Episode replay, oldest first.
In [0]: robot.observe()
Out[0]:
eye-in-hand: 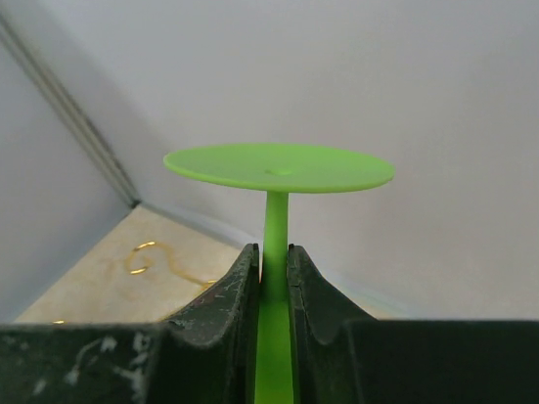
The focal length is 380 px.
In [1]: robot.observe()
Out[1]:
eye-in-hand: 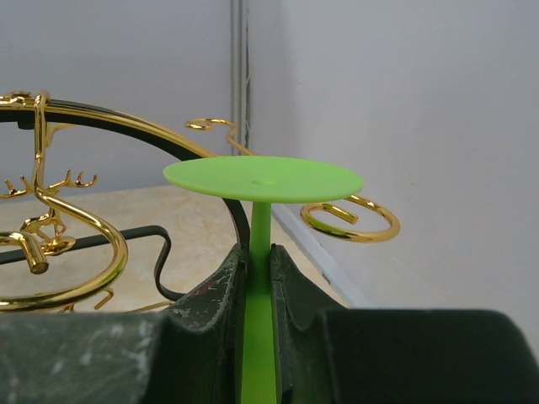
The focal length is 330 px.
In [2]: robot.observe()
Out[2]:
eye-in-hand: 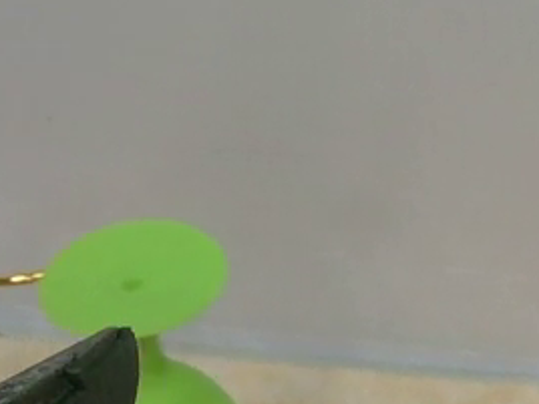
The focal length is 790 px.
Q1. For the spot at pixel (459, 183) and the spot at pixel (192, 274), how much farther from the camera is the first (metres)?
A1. The spot at pixel (459, 183) is farther by 0.178 meters.

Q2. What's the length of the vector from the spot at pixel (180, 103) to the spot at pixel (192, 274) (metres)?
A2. Estimated: 0.208 meters.

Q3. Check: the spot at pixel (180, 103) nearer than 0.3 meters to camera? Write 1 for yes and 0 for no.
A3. 0

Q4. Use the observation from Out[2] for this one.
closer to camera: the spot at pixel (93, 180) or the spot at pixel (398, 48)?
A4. The spot at pixel (398, 48).

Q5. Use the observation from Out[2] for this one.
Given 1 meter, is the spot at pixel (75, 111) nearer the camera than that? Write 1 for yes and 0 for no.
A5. 1

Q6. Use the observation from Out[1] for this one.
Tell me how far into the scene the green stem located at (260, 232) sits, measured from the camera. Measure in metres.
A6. The depth is 0.124 meters.

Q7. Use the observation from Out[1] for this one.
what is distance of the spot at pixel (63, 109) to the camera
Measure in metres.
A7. Somewhere near 0.169 meters.

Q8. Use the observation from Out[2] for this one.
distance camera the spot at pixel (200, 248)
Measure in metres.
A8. Roughly 0.351 meters.

